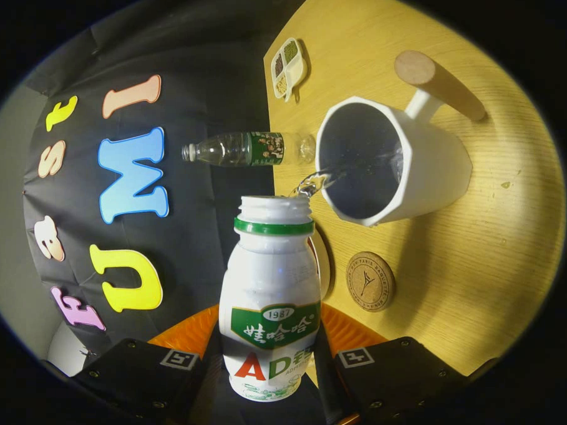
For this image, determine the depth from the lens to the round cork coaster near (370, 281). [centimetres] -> 22.9
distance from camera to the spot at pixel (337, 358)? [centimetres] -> 6.3
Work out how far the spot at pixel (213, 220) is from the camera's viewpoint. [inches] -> 24.3
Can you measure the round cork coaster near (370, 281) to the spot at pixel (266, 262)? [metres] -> 0.199
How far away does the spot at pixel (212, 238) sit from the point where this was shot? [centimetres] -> 62.2
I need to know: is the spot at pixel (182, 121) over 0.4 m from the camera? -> yes
